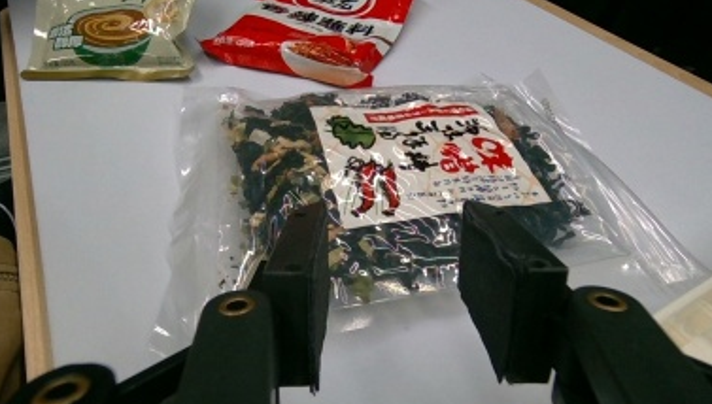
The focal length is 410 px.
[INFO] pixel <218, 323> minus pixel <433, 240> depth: -13.8 cm
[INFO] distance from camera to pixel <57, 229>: 22.0 cm
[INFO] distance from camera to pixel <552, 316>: 7.2 cm
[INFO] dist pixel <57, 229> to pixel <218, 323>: 20.8 cm
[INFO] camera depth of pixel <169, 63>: 31.7 cm
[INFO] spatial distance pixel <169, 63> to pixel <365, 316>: 25.1 cm
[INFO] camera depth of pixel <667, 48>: 189.2 cm
